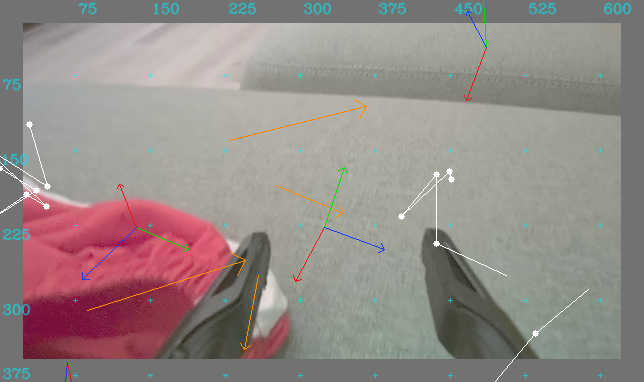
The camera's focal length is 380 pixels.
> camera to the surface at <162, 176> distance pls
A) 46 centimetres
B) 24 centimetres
B
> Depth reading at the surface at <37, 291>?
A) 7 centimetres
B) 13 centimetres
B
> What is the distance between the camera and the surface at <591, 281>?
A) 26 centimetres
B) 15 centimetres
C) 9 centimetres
B
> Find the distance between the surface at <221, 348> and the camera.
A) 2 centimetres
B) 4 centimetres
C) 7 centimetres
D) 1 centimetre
C
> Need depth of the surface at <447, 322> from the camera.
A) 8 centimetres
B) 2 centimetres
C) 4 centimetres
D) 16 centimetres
A
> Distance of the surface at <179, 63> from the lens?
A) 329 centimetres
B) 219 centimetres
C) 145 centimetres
C
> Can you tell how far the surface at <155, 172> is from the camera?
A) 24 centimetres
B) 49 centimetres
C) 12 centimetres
A
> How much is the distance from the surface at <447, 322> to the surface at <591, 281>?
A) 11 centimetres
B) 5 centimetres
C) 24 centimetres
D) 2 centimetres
A
